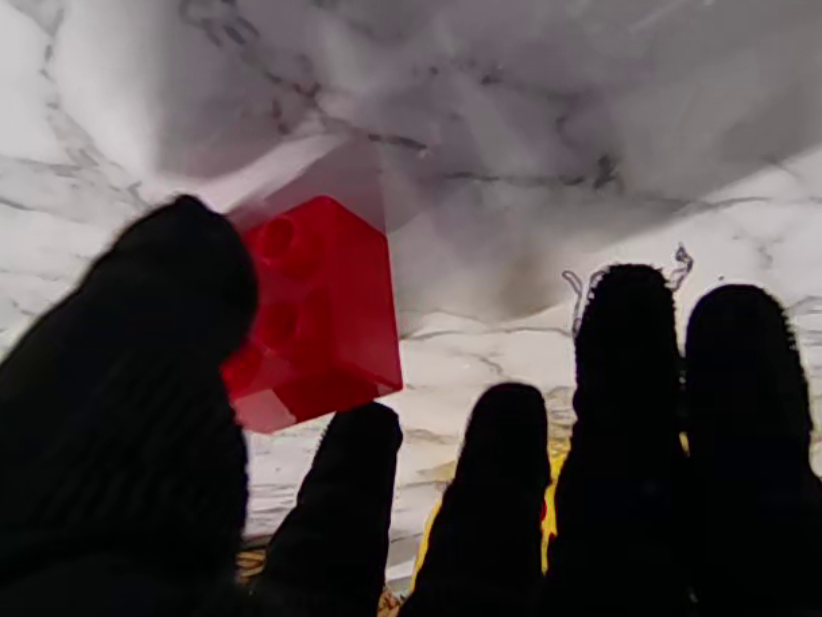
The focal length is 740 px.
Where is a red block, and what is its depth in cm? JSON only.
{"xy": [314, 367], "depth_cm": 11.0}
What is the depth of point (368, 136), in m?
0.12
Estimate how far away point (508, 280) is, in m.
0.17
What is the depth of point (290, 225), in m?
0.13
